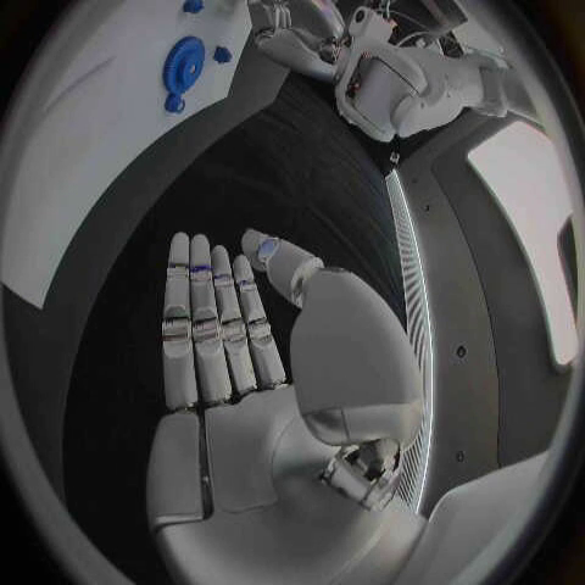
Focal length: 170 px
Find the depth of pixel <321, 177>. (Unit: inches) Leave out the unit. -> 46.8
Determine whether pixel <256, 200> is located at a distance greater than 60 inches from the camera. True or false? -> False
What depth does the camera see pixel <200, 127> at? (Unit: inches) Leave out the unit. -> 9.7
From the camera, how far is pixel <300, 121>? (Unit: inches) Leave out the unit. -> 49.0
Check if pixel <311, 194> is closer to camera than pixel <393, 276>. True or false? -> True
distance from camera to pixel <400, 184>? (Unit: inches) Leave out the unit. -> 96.7
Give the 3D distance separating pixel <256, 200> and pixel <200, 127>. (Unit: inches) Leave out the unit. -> 21.9
